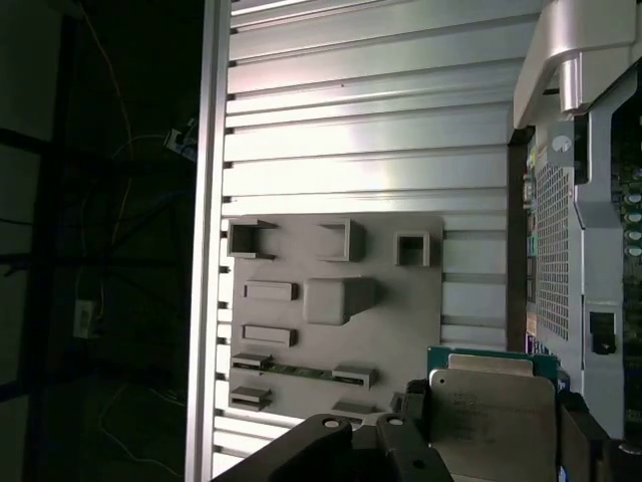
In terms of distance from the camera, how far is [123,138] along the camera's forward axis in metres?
1.642

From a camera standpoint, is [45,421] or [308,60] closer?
[308,60]

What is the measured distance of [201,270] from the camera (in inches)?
15.93

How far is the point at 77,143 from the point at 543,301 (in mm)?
1985

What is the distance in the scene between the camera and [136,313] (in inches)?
61.10

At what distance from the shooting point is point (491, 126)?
335 mm

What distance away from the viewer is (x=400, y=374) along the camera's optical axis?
342 mm

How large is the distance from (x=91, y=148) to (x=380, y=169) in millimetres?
1740

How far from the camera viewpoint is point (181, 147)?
1.520 meters

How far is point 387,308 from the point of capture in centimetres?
35.2

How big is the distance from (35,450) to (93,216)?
1059mm

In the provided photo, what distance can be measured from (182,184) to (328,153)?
1242 mm

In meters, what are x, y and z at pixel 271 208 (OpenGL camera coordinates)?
(-0.049, 0.042, -0.411)

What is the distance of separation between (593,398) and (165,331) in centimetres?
151.1

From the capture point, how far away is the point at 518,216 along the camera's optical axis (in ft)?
1.047

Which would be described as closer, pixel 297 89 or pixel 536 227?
pixel 536 227

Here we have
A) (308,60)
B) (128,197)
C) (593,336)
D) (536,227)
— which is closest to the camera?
(593,336)

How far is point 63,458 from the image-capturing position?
5.419 ft

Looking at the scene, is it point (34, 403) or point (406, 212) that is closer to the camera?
point (406, 212)

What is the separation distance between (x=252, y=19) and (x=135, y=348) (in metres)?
1.440

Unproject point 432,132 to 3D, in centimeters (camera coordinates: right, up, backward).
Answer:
(10.2, 10.4, -35.6)

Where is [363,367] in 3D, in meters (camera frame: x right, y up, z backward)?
(0.039, -0.105, -0.352)

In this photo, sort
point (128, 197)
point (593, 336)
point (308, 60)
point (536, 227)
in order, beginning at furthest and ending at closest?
point (128, 197) > point (308, 60) > point (536, 227) > point (593, 336)
